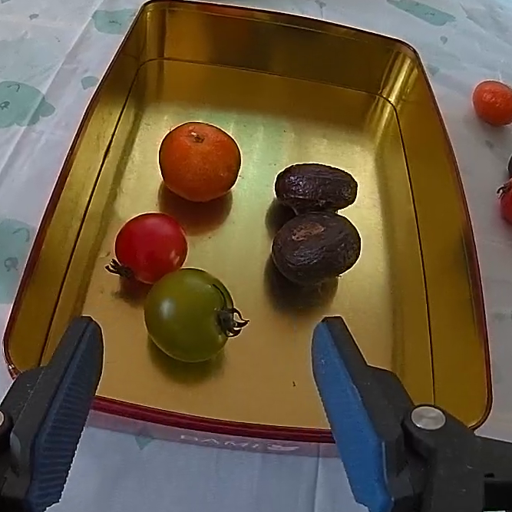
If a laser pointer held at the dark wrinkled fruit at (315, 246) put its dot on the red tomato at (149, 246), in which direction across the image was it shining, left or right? left
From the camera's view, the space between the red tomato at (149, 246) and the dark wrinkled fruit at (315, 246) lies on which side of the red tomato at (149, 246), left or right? right
